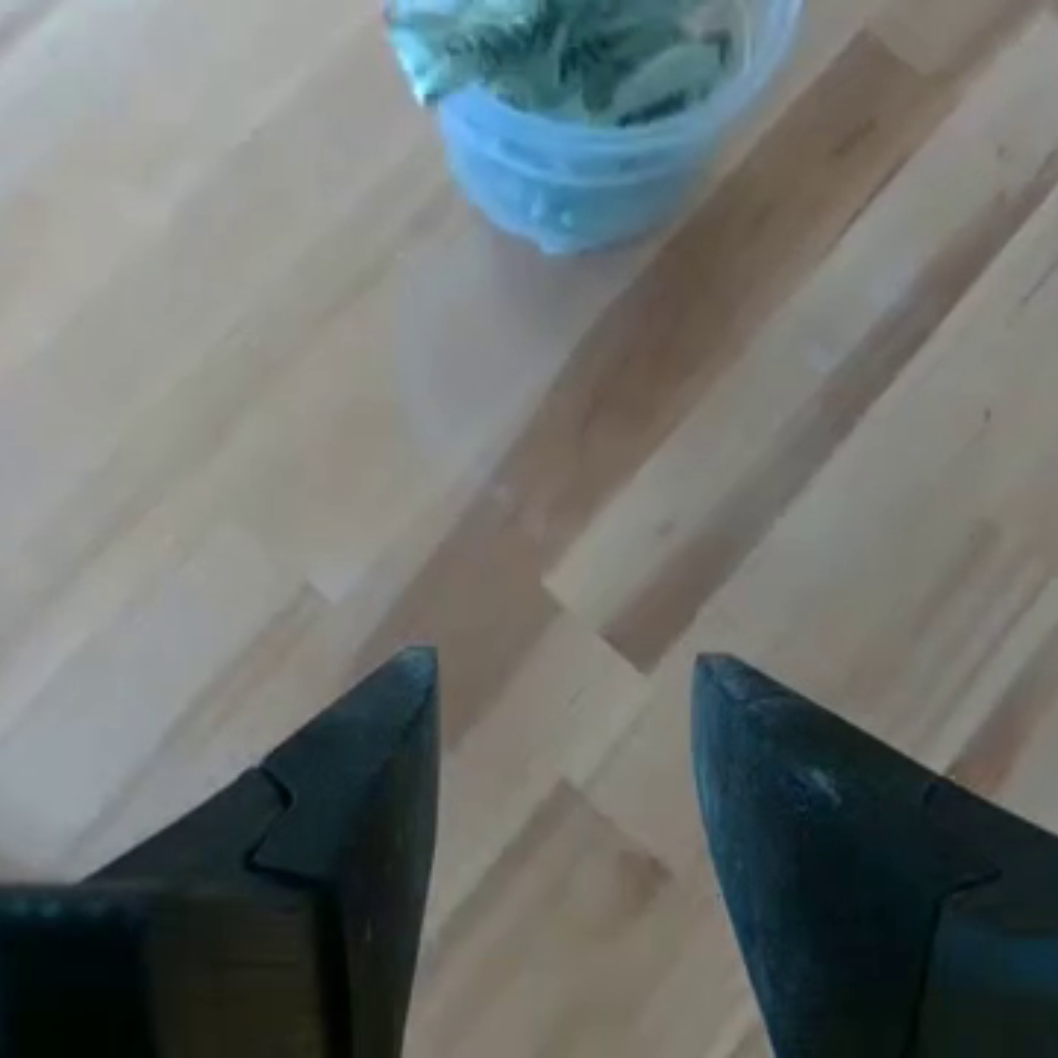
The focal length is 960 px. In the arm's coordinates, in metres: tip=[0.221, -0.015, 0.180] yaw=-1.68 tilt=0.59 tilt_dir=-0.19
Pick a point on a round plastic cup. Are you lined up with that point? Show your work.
Round plastic cup: pixel (580, 186)
Spot straight below the gripper: (495, 744)
Offset right in the image: about 0.020 m
Offset up in the image: about 0.143 m
Image right, in the arm's axes = (cos(yaw), sin(yaw)) = (cos(-1.68), sin(-1.68)) = (-0.109, -0.994)
Image up, in the arm's axes = (-sin(yaw), cos(yaw)) = (0.994, -0.109)
Move = offset right * image right + offset up * image up = 0.020 * (-0.109, -0.994) + 0.143 * (0.994, -0.109) = (0.140, -0.035) m
Target = tip + move = (0.221, -0.015) + (0.140, -0.035) = (0.361, -0.050) m
Distance to move = sqrt(0.140^2 + (-0.035)^2) = 0.144 m
Lined up (within 0.02 m)? 0.144 >= 0.02, so no
